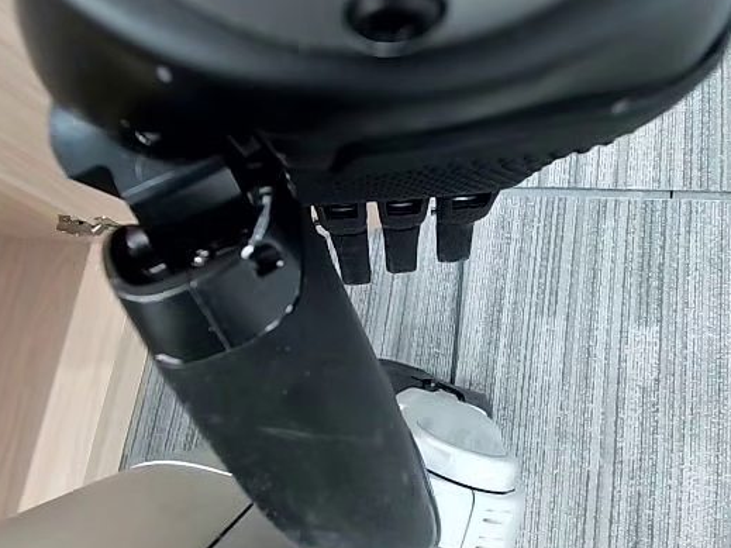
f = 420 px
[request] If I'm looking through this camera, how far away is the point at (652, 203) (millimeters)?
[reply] 539 millimeters.
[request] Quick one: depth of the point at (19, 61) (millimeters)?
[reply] 264 millimeters.
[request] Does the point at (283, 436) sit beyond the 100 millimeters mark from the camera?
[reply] No.
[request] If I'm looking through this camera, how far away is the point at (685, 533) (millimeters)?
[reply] 443 millimeters.
